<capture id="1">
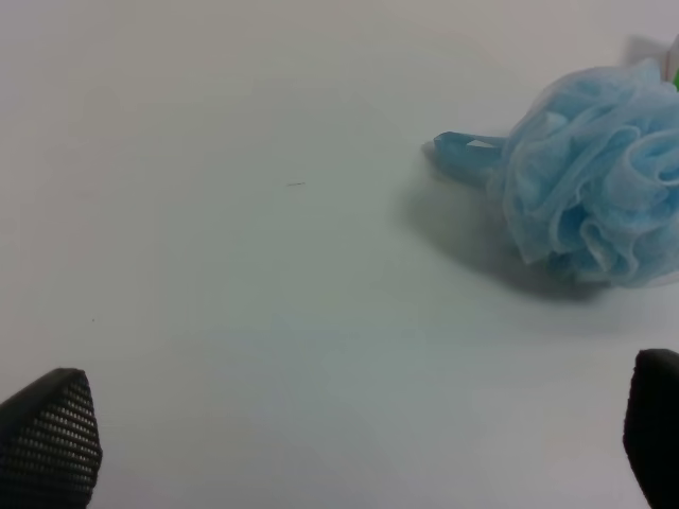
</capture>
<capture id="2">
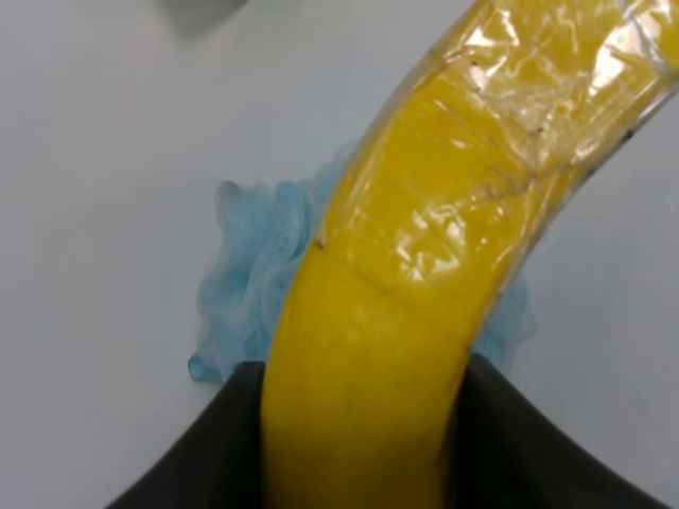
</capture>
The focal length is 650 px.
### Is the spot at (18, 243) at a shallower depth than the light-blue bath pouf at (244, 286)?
nope

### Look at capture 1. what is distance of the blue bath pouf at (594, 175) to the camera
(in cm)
34 cm

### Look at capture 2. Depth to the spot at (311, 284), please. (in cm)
10 cm

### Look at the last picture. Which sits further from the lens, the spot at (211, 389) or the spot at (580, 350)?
the spot at (211, 389)

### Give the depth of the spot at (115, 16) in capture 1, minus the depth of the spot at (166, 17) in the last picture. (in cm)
19 cm

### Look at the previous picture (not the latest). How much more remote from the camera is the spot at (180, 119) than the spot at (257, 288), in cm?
7 cm

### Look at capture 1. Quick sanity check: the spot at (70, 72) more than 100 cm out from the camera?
nope

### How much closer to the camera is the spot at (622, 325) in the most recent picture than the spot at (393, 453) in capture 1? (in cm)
6 cm

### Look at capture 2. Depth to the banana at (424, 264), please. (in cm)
9 cm

